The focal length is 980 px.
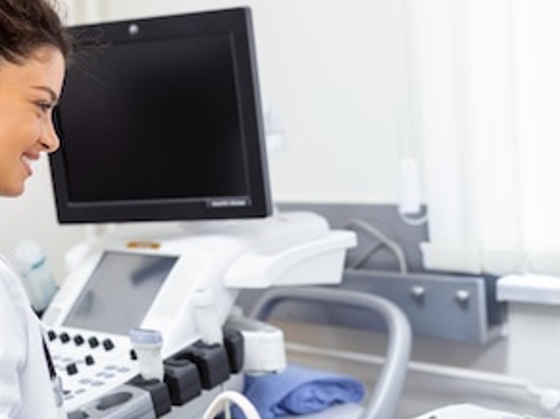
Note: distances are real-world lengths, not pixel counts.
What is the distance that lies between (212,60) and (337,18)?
0.46 meters

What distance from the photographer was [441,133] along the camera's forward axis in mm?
2069

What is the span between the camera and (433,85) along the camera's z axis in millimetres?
2061

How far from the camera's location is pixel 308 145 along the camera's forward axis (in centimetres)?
237

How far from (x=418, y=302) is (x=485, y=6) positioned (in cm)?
63

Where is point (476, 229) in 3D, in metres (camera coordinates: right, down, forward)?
(0.41, 0.04, 2.03)

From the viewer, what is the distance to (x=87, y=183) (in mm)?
2117

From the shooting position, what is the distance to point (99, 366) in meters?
1.72

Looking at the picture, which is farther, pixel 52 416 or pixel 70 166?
pixel 70 166

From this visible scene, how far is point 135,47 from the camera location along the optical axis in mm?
1991

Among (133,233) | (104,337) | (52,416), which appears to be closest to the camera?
(52,416)

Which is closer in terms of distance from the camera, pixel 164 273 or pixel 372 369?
pixel 164 273

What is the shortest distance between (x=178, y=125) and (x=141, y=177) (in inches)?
5.9

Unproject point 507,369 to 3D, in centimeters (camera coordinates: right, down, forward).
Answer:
(49, 35, 208)

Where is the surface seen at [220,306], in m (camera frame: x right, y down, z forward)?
(-0.11, 0.19, 1.88)

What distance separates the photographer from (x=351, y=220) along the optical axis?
7.47 ft

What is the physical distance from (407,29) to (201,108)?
1.58ft

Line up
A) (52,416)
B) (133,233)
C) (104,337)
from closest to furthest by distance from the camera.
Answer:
1. (52,416)
2. (104,337)
3. (133,233)

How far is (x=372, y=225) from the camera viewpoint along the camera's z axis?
223 cm

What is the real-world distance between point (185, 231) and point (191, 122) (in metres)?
0.27

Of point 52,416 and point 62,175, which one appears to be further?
point 62,175

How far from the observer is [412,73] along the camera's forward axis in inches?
82.6

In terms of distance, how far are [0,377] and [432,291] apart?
1307 mm
